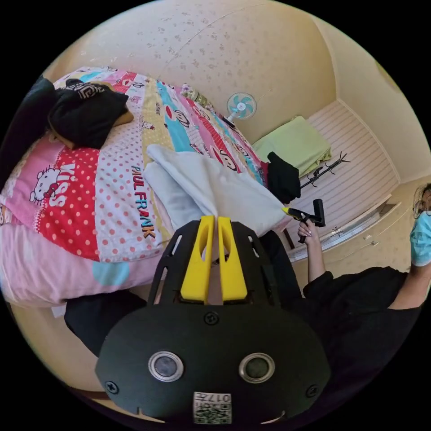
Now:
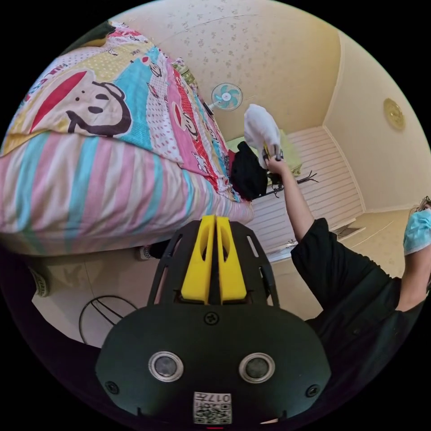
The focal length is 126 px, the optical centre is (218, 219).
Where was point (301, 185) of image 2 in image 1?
[335, 168]
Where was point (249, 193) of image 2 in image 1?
[287, 198]
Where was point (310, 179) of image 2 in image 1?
[341, 161]
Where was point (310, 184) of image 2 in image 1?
[343, 165]
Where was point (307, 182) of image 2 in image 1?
[339, 164]
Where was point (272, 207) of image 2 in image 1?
[312, 196]
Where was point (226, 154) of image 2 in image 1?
[259, 166]
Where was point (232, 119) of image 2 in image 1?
[252, 122]
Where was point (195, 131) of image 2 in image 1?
[233, 165]
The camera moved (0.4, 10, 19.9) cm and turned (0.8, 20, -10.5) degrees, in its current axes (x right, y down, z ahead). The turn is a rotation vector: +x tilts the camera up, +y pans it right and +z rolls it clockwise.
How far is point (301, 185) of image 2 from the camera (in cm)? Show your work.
Match in image 1: (335, 168)
Lens distortion: too large to triangulate
Estimated depth ≈ 211.3 cm
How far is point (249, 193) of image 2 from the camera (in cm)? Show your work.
Match in image 1: (287, 198)
Lens distortion: too large to triangulate
Estimated depth ≈ 85.8 cm
